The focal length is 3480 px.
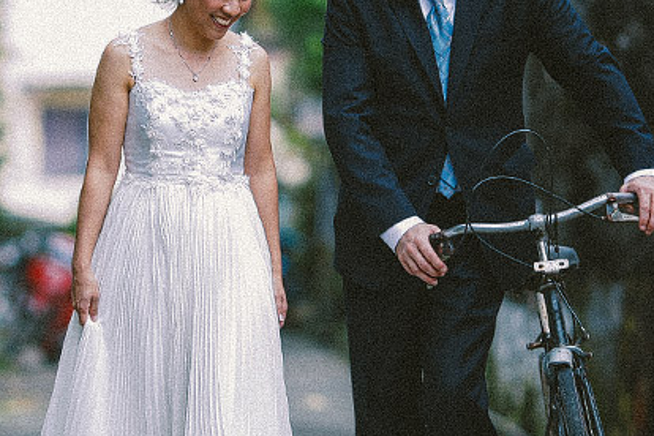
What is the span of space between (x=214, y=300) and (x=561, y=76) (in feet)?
4.28

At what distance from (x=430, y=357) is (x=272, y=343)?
0.75m

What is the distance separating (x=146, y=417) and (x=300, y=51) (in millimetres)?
36693

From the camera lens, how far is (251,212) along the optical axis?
37.1 feet

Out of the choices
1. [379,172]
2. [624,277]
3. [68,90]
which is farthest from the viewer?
[68,90]

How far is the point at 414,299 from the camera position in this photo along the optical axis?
10.7 meters

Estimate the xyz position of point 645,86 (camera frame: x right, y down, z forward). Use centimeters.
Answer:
(190, -79, 2084)

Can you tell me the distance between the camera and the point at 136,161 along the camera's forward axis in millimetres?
11368

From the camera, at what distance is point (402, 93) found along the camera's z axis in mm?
10697

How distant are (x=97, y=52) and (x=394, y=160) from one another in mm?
45364

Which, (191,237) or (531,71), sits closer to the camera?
(191,237)

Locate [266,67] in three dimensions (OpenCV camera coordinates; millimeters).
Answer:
(-201, -499, 11503)

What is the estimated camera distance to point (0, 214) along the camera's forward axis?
40.7 metres

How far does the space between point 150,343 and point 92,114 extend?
30.0 inches

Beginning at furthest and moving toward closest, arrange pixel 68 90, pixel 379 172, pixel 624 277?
pixel 68 90 → pixel 624 277 → pixel 379 172

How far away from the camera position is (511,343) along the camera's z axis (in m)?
25.4

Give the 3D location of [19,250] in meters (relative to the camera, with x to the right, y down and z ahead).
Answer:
(-3.95, 0.42, 44.65)

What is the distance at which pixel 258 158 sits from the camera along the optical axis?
37.7 ft

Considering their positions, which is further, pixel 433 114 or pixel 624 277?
pixel 624 277

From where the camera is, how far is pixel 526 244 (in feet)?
35.3

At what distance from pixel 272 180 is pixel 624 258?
9970 millimetres

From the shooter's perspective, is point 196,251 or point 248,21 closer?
point 196,251

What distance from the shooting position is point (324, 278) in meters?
48.5
